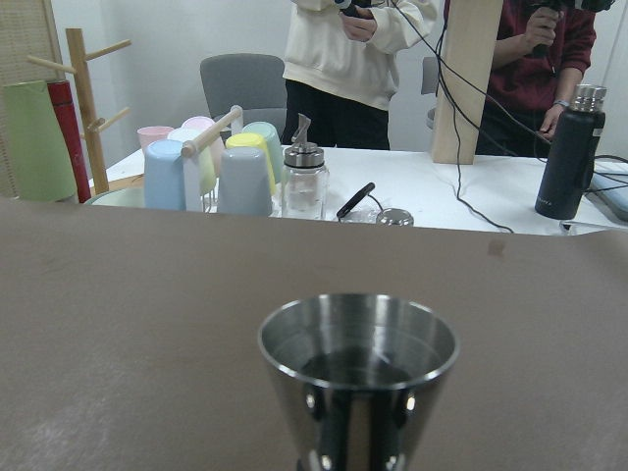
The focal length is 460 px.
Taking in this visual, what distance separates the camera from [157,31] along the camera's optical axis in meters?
2.179

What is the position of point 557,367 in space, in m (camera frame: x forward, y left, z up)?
(0.327, -0.175, -0.093)

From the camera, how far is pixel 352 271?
439 millimetres

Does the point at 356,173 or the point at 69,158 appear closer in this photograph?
the point at 69,158

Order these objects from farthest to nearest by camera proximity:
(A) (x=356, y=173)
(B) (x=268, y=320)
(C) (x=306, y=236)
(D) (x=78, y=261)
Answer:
(A) (x=356, y=173) > (C) (x=306, y=236) > (D) (x=78, y=261) > (B) (x=268, y=320)

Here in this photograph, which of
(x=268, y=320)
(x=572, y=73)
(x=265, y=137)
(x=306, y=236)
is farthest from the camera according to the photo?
(x=572, y=73)

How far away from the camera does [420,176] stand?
3.316 feet

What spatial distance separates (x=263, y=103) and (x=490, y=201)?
4.849ft

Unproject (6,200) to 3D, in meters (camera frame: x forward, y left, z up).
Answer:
(0.564, 0.382, 0.047)

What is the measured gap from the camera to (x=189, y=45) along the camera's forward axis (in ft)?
7.240

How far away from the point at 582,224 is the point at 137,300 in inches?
28.08

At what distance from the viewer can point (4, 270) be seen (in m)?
0.424

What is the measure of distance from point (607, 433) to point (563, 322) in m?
0.113

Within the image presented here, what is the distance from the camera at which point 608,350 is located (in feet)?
1.132

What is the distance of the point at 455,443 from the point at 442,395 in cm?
3.6

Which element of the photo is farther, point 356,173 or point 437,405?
point 356,173

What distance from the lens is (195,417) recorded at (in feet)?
0.921

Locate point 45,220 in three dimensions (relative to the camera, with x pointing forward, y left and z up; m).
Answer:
(0.519, 0.306, 0.020)

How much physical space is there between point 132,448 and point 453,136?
38.37 inches

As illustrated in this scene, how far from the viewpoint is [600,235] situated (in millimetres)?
504

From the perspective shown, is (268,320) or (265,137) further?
(265,137)

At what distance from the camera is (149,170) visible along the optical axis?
1.901ft

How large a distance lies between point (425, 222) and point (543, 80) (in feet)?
3.167
